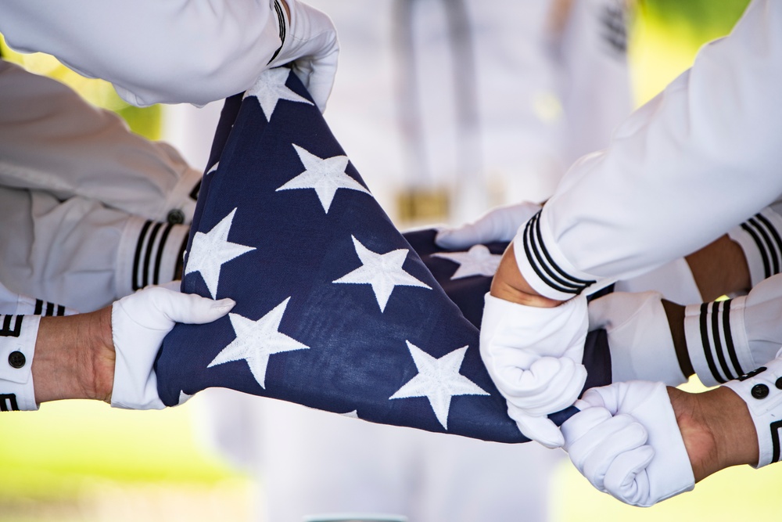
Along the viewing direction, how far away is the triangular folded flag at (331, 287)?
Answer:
Roughly 90.7 centimetres.
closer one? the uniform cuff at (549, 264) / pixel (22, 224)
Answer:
Should be the uniform cuff at (549, 264).
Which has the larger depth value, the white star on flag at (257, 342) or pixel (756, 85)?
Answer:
The farther one is the white star on flag at (257, 342).
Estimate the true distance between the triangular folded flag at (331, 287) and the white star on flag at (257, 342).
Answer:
I'd say 7.8 centimetres.
